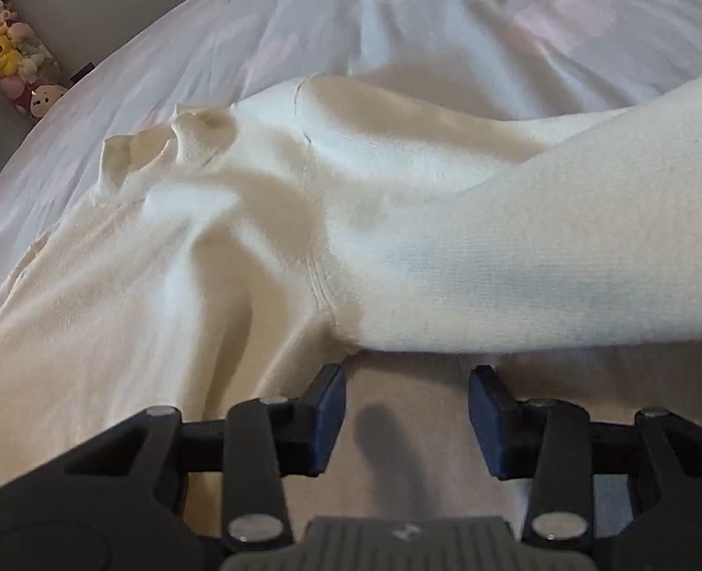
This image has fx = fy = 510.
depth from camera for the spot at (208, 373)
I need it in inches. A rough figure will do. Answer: Roughly 8 in.
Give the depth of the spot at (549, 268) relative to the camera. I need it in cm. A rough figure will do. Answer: It's about 12 cm away.
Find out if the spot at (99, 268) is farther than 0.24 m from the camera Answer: yes
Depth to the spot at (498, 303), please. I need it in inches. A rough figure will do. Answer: I'd say 5 in.
